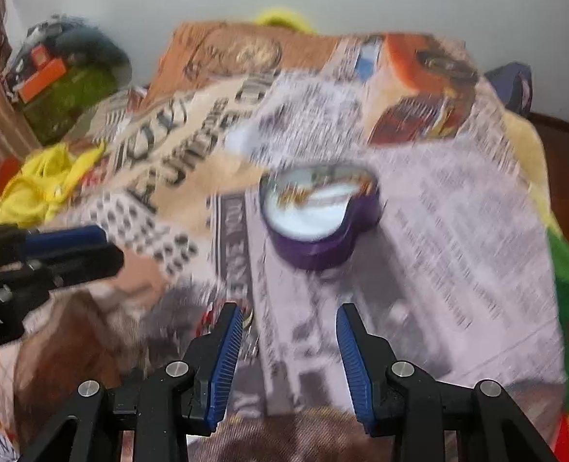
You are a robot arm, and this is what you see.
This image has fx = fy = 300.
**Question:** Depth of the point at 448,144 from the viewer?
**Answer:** 295 mm

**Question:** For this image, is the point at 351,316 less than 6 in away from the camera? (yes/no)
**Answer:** Yes

